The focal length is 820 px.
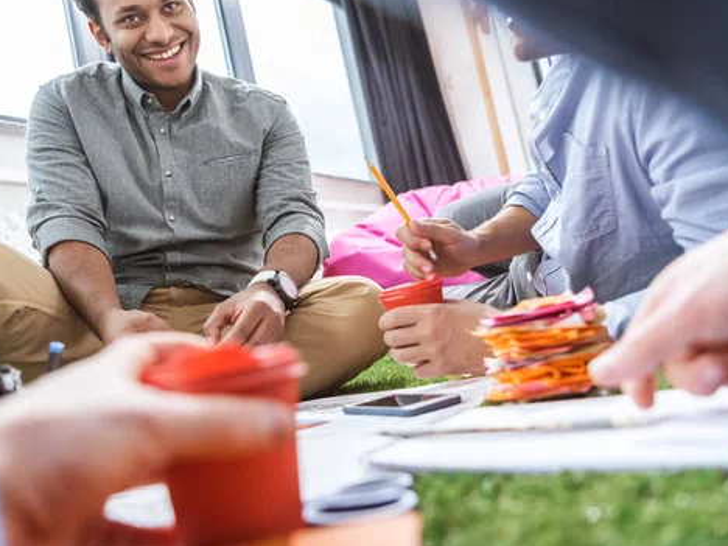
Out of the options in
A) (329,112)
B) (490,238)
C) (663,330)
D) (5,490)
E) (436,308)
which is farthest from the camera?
(329,112)

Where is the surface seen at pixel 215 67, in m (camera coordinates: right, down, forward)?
(-0.63, -0.87, 3.44)

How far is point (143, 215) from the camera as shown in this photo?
1868 millimetres

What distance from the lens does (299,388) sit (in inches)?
66.9

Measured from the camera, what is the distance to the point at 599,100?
4.01 ft

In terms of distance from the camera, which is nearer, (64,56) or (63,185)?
(63,185)

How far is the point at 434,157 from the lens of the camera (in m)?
4.36

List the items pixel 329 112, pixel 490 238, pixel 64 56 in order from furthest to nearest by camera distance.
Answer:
pixel 329 112, pixel 64 56, pixel 490 238

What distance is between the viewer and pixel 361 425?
105 centimetres

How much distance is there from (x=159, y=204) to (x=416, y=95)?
2.77 m

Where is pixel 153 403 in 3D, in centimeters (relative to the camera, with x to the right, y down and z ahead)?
(-11, 7, 43)

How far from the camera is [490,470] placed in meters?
0.65

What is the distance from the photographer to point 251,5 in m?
3.77

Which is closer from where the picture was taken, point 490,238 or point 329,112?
point 490,238

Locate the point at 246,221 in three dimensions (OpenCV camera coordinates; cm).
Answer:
(-29, -13, 200)

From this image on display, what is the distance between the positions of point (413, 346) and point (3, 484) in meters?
0.97

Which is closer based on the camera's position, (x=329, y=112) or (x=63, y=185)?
(x=63, y=185)

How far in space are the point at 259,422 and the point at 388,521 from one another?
0.37 ft

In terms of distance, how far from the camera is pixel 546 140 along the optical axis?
53.6 inches

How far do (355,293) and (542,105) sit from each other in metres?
0.66

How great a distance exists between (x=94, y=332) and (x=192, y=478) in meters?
1.23

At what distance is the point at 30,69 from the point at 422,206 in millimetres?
1560

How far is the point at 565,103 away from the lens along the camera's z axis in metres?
1.30
